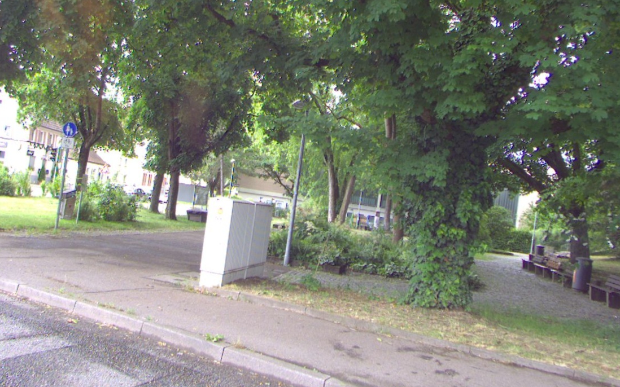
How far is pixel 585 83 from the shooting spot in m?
6.28

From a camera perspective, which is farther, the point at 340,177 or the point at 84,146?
the point at 340,177

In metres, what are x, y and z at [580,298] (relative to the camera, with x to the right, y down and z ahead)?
(7.68, 2.90, 16.81)

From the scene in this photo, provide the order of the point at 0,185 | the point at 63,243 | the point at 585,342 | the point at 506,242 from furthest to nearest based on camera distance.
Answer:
the point at 506,242 → the point at 0,185 → the point at 63,243 → the point at 585,342

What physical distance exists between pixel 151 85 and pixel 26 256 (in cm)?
1328

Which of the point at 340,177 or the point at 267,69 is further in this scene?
the point at 340,177

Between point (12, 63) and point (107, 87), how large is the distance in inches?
669

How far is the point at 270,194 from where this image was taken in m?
72.0

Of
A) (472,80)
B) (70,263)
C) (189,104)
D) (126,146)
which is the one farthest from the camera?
(126,146)

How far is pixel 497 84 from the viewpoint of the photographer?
335 inches

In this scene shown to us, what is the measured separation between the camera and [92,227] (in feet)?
55.8

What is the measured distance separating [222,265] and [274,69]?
4.63m

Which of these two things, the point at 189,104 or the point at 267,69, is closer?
the point at 267,69

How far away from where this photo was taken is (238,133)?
28.3 metres

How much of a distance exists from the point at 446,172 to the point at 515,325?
302cm

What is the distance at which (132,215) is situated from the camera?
22405mm

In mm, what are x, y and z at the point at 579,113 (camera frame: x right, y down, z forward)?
(2739, -796, 5988)

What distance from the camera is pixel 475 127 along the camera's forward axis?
8.61 m

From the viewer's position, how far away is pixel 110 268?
9.33 metres

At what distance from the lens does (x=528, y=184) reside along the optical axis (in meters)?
32.6

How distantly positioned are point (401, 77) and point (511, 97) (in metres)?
2.19

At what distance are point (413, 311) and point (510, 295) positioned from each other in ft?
23.2

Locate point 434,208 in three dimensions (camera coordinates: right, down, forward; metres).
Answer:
(1.87, 0.22, 8.71)
